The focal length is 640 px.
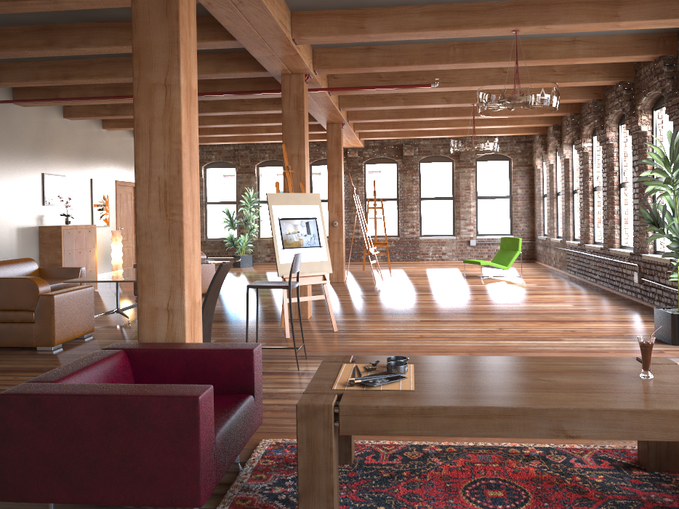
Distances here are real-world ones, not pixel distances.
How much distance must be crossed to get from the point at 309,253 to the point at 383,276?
6428 millimetres

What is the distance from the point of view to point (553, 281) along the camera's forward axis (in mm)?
12100

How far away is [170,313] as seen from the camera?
3.73 meters

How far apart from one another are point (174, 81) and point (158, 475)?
2145 mm

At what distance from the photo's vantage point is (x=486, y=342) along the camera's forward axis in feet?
21.3

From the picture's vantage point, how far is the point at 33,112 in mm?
10494

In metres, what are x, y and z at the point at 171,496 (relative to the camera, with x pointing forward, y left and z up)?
(2.61, 0.67, -0.96)

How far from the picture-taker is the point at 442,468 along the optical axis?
329 centimetres

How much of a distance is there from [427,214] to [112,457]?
15047 mm

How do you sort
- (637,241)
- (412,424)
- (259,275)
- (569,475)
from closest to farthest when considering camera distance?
(412,424)
(569,475)
(637,241)
(259,275)

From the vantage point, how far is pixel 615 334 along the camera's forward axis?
6.78 meters

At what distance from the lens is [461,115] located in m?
12.1

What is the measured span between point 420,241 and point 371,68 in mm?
9544

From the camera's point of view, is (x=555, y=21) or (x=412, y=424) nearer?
(x=412, y=424)

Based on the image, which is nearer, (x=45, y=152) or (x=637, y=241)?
(x=637, y=241)

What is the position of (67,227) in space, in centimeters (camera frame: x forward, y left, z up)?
(1083, 456, 46)

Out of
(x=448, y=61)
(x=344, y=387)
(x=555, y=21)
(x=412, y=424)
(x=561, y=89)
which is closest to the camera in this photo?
(x=412, y=424)

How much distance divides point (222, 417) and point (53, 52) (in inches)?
217

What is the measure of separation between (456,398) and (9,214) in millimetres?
9208

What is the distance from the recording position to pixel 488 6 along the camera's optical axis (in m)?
6.25

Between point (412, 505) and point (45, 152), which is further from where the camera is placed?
point (45, 152)

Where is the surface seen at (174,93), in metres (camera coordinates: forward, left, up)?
(3.65, 0.94, 0.92)

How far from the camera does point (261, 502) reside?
2.95 metres
